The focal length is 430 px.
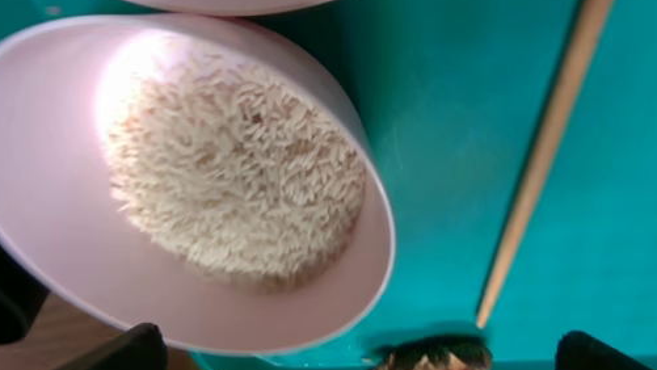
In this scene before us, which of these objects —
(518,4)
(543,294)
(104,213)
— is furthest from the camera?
(543,294)

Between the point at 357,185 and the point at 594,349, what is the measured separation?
0.085m

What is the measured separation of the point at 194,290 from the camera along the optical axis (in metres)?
0.171

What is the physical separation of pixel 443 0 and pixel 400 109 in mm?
36

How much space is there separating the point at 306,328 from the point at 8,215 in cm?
9.8

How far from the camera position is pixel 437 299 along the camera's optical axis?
0.199 meters

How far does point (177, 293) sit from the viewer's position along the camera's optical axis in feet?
0.556

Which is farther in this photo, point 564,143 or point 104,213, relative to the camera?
point 104,213

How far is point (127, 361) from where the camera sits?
83 mm

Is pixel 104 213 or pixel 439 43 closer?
pixel 439 43

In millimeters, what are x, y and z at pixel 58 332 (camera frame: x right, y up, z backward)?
(-160, -88, -263)

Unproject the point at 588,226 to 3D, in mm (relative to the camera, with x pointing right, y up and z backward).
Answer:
(104, -17, -162)

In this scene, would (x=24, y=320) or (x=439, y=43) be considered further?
(x=24, y=320)

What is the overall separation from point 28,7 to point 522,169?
0.560 ft

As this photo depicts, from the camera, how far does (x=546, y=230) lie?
16.6cm

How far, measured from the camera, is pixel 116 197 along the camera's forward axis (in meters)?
0.165

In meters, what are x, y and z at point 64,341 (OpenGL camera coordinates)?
(-0.160, -0.096, -0.268)

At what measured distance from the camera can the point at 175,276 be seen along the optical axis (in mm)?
172

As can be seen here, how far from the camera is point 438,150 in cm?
15.1

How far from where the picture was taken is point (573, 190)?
6.02 inches

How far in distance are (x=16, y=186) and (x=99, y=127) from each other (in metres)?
0.031

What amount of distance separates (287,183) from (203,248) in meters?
0.045

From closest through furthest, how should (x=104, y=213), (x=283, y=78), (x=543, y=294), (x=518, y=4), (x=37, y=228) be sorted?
1. (x=283, y=78)
2. (x=518, y=4)
3. (x=37, y=228)
4. (x=104, y=213)
5. (x=543, y=294)
